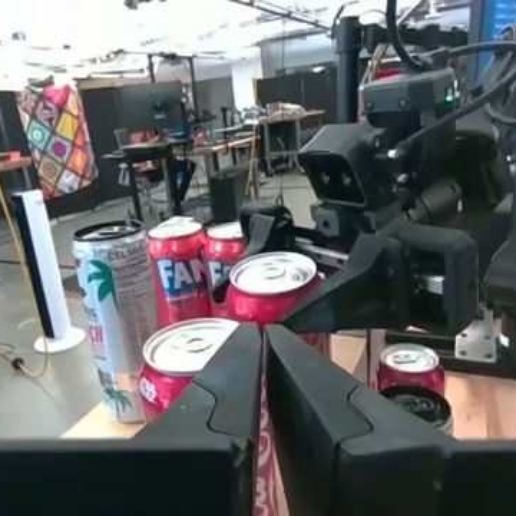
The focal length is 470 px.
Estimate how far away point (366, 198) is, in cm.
29.9
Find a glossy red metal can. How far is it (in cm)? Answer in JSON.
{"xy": [225, 244], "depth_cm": 42.0}
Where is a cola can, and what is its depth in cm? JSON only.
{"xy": [410, 363], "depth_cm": 45.2}
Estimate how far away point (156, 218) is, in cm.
485.5
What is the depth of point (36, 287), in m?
2.611
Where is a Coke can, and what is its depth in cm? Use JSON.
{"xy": [178, 350], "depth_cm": 22.8}
